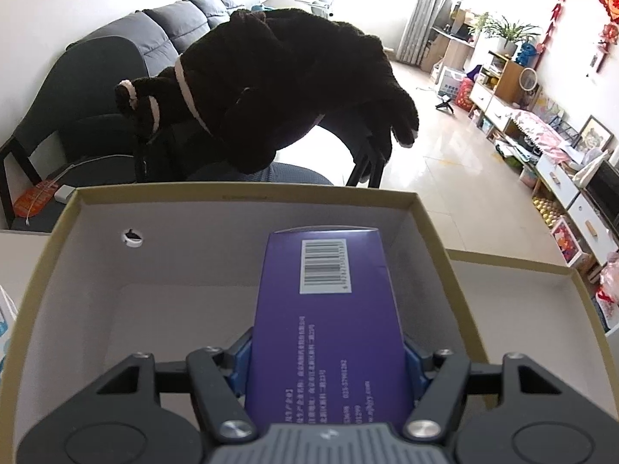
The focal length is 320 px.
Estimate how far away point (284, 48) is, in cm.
58.8
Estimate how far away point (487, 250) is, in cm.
155.7
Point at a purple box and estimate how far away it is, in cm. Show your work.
Pixel: (327, 321)
Endpoints: (252, 328), (399, 326)
Size in the image = √((399 - 252)² + (328 - 326)²) = 147 px
Real size ≈ 5.6 cm
Distance from the camera = focal length · real size / size in the image = 320 · 5.6 / 147 = 12.2 cm
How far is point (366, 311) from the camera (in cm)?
12.2
